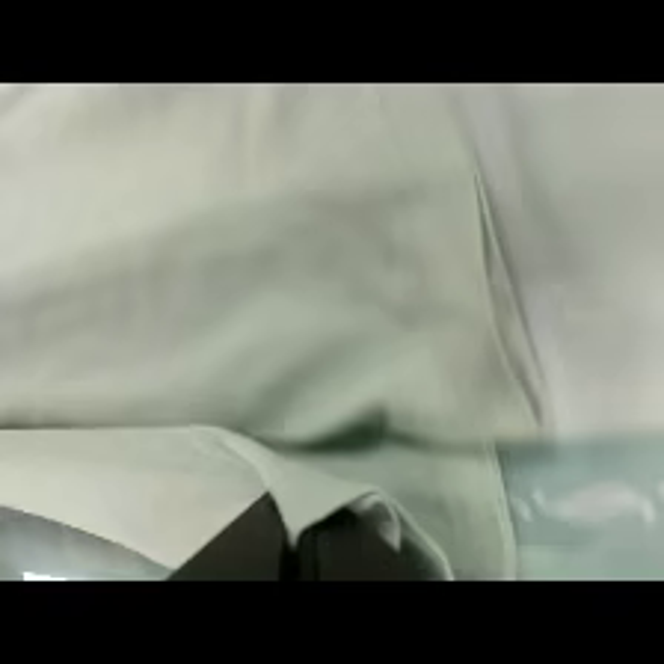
I'd like the distance from the camera to the surface at column 549, row 176. In inches, please. Roughly is fine. Format: JSON
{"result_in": 7}

From the camera, how far is the surface at column 481, row 256? In inches, please. Roughly is fine. Format: JSON
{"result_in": 8}

what depth is the surface at column 176, row 125 at
In inches, please. Roughly is fine. Format: JSON
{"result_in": 10}

depth from camera for the surface at column 653, row 523
In inches, please. Roughly is fine. Format: JSON
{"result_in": 7}

If I'm looking through this camera, how far away is the surface at column 235, row 111? In inches, please. Roughly is fine. Format: JSON
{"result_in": 9}

